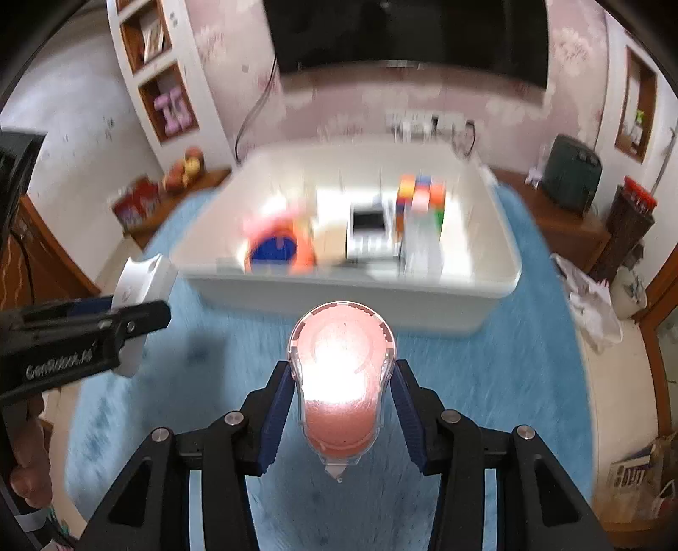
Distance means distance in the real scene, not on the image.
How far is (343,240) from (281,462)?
0.227 metres

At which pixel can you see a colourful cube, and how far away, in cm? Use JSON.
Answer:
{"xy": [421, 195], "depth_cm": 26.3}

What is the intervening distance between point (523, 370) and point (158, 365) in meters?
0.386

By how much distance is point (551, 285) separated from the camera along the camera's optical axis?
0.768ft

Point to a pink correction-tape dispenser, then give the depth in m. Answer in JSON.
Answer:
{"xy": [341, 381], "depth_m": 0.100}

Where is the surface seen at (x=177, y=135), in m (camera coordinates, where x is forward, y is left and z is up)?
(0.888, 0.801, 0.793)

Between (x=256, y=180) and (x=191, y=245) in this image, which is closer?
(x=191, y=245)

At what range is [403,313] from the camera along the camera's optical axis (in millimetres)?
207

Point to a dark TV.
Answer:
(406, 33)

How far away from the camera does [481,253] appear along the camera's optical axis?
0.239 metres

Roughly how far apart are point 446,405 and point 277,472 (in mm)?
149

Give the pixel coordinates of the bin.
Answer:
(339, 296)

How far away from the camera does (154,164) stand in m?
1.720

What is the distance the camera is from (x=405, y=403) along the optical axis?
0.088m

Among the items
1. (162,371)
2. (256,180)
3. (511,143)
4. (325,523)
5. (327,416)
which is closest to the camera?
(327,416)

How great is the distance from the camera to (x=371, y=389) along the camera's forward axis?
9.8 centimetres

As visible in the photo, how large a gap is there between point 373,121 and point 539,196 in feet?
2.550

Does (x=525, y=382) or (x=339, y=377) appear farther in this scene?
(x=525, y=382)

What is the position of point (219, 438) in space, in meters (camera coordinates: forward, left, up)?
(0.062, 0.036, -0.041)

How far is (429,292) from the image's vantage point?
0.172 meters

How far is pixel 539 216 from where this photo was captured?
740 millimetres
